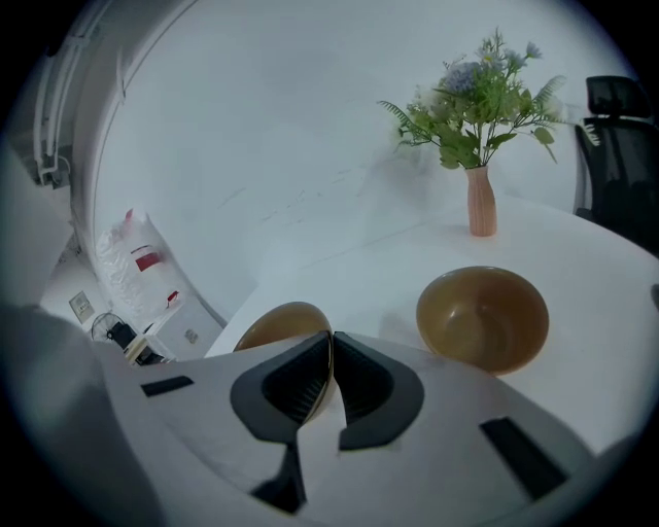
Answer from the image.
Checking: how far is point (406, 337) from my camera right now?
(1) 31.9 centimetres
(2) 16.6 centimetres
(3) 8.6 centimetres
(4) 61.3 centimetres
2
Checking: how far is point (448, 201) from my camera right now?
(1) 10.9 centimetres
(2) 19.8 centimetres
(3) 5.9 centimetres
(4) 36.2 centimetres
4
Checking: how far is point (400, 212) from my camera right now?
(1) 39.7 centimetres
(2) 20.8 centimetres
1
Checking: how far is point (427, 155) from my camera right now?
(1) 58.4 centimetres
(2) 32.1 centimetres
2
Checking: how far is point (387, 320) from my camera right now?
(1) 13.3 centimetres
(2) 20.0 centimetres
2
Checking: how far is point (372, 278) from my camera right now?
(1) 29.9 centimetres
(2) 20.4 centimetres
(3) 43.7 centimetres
1
